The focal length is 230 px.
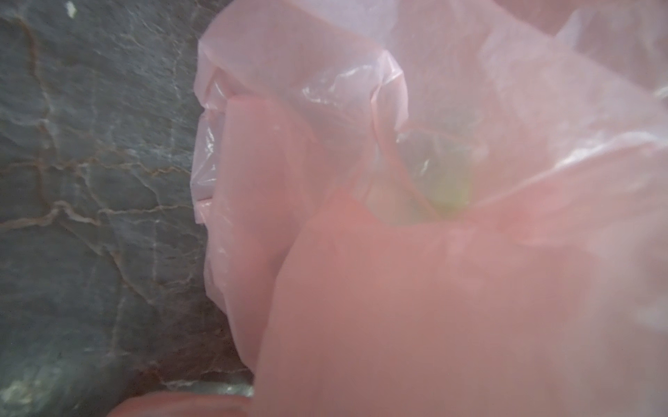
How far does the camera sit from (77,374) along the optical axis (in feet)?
0.276

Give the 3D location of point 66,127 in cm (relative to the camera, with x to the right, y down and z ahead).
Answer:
(-10.0, -2.8, 8.8)

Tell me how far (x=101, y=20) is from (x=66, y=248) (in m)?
0.086

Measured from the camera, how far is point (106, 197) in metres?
0.092

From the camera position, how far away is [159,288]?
0.097m

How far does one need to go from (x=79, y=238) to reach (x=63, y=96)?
0.051 m

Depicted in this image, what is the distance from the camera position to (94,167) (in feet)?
0.297

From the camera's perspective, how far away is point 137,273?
3.71 inches

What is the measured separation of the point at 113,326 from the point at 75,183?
5.3cm

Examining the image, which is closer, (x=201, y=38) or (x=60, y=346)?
(x=60, y=346)

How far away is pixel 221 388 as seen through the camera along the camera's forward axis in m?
0.104

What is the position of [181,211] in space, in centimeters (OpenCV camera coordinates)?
(-6.6, 0.2, 10.3)

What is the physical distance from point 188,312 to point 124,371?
0.027m

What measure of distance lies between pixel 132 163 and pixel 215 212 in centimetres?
3.6

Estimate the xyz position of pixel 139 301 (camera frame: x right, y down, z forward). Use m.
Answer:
(-0.077, 0.036, 0.094)

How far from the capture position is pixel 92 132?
9.1cm

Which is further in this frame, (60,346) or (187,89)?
(187,89)

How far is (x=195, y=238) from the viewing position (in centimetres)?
10.4

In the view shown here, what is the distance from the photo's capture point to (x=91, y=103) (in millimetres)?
92
